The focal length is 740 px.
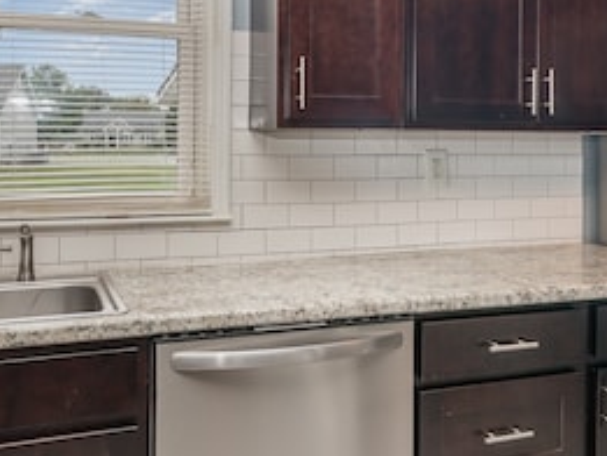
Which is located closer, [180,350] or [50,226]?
[180,350]

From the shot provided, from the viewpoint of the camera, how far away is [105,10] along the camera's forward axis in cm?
230

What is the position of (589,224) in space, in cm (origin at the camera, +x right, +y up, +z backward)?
(115, 2, -299)

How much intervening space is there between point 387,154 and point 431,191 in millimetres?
230

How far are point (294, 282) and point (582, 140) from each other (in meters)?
1.49

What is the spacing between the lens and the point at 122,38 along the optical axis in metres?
2.33

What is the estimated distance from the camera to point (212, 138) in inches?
95.8

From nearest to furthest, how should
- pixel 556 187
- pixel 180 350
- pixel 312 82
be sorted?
pixel 180 350
pixel 312 82
pixel 556 187

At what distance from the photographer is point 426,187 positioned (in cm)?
274

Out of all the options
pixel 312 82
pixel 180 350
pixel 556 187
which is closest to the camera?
pixel 180 350

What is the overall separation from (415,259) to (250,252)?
1.89ft

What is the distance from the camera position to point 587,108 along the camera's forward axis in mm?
2484

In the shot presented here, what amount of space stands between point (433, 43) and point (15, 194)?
1362 mm

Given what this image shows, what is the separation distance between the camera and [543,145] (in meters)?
2.91

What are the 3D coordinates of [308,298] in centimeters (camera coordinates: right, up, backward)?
(1, -17, -189)

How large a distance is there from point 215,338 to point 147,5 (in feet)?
3.87

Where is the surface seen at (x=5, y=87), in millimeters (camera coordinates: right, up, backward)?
(-908, 432, -2224)

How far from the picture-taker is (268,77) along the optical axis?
2.20m

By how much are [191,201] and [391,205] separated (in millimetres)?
733

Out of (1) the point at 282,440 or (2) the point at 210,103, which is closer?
(1) the point at 282,440

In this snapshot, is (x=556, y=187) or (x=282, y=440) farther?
(x=556, y=187)

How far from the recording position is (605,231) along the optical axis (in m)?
2.91

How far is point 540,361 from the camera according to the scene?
2.06 m
